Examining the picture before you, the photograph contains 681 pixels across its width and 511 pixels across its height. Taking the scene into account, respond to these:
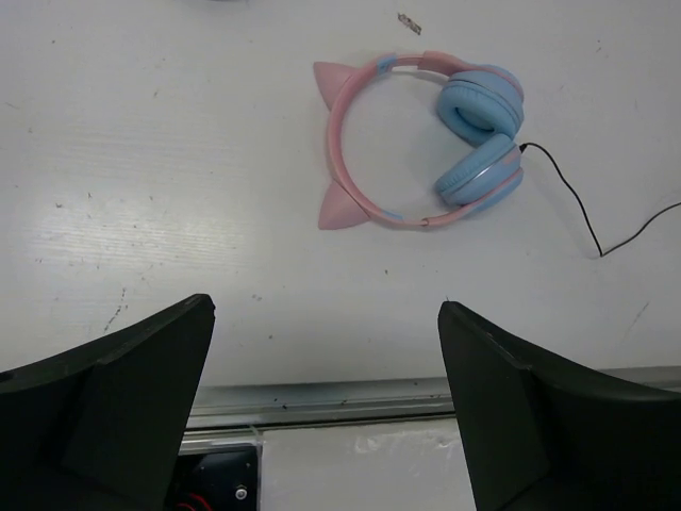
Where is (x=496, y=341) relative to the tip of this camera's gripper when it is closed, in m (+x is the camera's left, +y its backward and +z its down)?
(-0.044, 0.049, 0.003)

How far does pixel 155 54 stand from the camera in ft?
1.26

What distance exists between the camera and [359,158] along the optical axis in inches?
17.04

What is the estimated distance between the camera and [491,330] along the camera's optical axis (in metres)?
0.11

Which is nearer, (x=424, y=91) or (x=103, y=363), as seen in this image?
(x=103, y=363)

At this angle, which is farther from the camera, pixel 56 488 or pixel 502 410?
pixel 502 410

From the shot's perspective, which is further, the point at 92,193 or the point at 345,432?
the point at 345,432

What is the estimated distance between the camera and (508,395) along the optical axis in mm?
88

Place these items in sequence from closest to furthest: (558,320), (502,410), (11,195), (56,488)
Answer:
(56,488) → (502,410) → (11,195) → (558,320)

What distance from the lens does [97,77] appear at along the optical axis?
371 millimetres

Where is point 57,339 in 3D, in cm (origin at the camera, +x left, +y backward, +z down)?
(24.4, -35.7, 6.9)

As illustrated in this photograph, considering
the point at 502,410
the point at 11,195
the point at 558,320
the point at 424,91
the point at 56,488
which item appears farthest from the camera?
the point at 558,320

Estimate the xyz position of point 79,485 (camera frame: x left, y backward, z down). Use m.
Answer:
(0.048, -0.076, 0.041)

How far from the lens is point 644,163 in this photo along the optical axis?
53.1 centimetres

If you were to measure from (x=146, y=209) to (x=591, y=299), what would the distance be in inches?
19.85

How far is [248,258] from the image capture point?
1.314 feet

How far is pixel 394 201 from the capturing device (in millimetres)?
441

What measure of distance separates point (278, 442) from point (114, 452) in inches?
13.21

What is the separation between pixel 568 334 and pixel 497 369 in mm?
467

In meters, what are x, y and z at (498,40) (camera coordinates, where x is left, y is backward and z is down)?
(-0.184, -0.481, -0.254)

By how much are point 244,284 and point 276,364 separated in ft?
0.27

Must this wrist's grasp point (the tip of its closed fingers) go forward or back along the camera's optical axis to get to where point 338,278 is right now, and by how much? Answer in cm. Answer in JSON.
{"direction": "forward", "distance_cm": 27.3}

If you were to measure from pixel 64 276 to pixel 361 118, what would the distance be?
316 mm

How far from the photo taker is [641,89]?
53.4 centimetres

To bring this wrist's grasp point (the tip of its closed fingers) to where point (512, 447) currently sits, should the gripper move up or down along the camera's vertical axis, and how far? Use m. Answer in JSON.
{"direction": "down", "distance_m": 0.023}

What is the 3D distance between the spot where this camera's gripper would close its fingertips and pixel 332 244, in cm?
27.4

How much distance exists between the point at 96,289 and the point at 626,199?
0.60 meters
